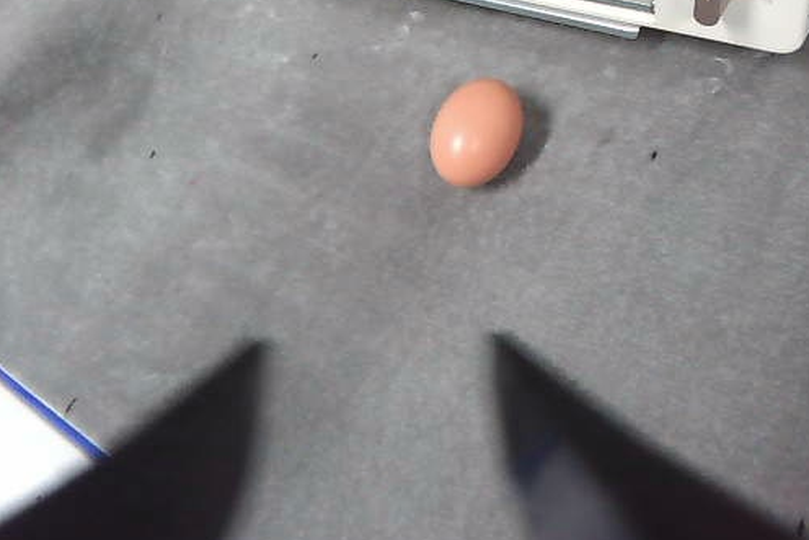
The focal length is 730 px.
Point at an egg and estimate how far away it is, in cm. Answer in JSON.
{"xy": [480, 123], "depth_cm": 35.2}
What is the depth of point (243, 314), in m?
0.390
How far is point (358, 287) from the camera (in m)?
0.373
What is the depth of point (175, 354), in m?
0.394
